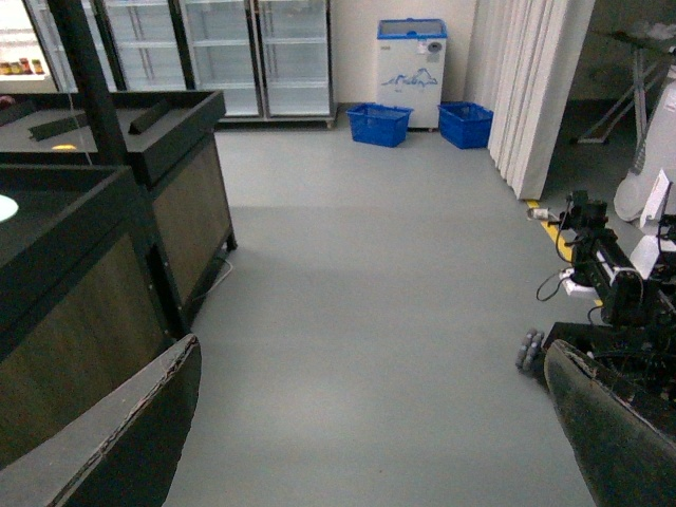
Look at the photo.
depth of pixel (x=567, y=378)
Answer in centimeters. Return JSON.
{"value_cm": 9.1}
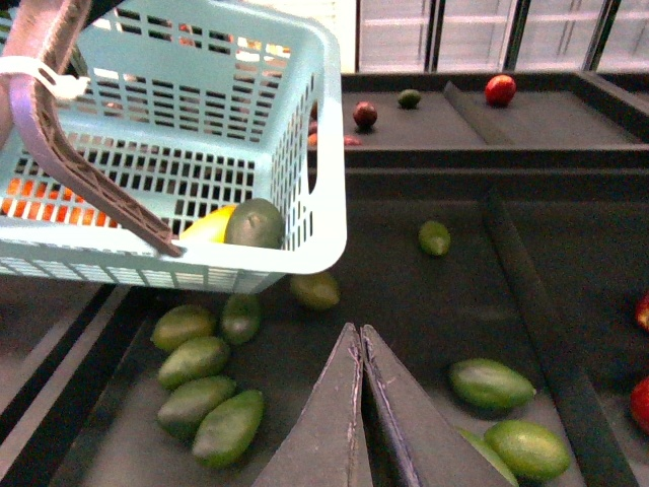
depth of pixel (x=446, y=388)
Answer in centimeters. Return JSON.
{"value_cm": 52.9}
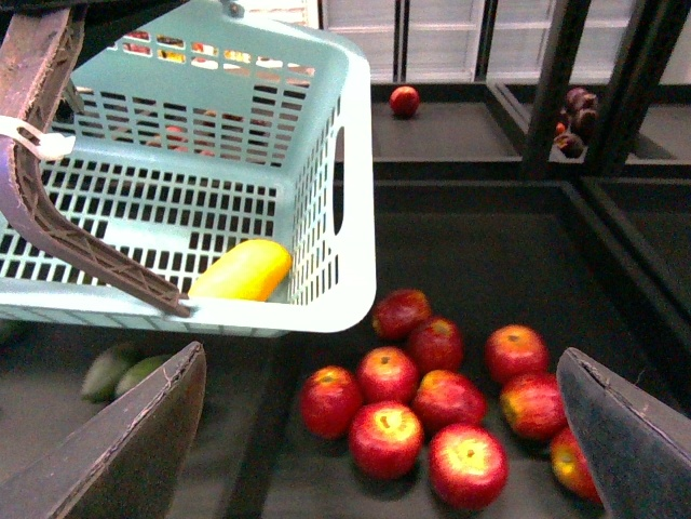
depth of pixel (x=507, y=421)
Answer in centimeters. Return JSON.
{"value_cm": 49.2}
